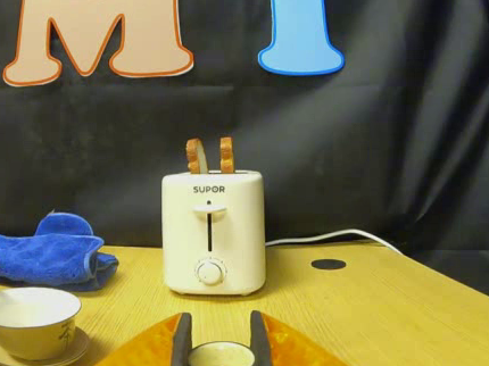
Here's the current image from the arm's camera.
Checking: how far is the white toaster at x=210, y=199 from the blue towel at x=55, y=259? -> About 0.241 metres, straight-line.
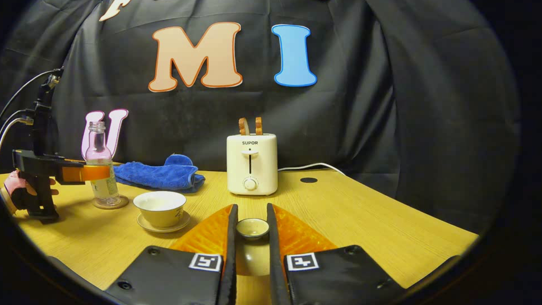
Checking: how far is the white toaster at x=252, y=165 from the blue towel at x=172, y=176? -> About 0.237 metres, straight-line.
